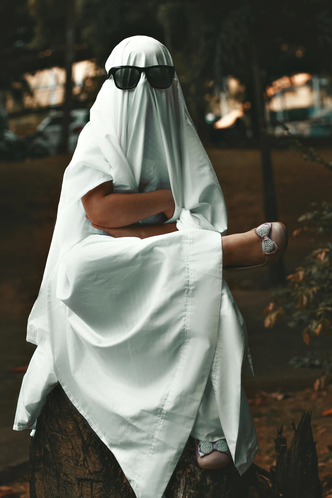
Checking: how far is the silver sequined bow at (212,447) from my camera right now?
About 1.56 metres.

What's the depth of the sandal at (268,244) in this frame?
About 1.52 metres.

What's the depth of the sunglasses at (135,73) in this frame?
About 1.61 metres.

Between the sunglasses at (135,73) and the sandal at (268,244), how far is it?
About 0.46 metres.

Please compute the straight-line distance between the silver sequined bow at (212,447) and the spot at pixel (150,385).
About 0.18 metres.

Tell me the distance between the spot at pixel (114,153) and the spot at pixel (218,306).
About 0.38 metres.

